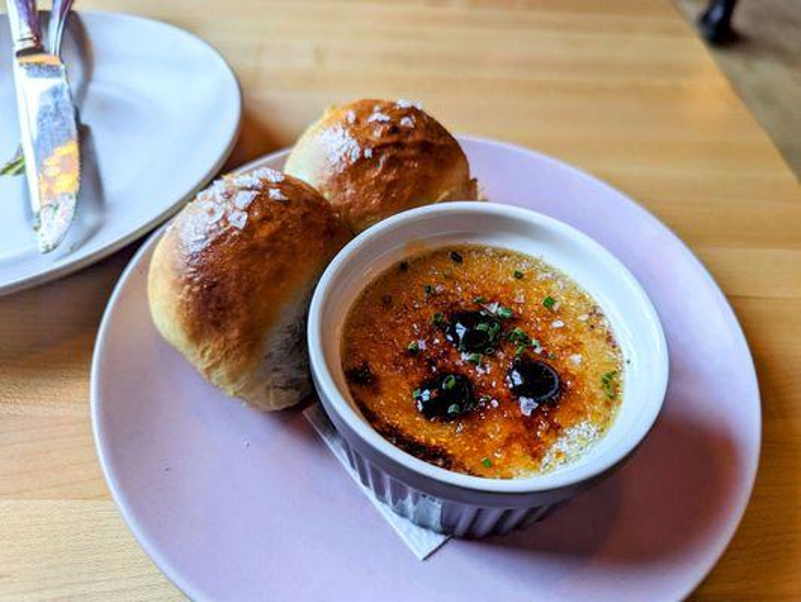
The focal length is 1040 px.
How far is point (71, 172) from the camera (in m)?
0.359
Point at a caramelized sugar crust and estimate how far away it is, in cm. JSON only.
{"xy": [496, 417], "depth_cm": 28.6}
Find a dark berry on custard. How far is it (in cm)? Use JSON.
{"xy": [533, 381], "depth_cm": 29.0}
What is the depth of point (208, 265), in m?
0.291
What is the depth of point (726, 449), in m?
0.300
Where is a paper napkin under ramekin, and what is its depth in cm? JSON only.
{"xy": [398, 522], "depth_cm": 28.5}
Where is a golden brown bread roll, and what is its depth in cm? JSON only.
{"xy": [244, 283], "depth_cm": 28.8}
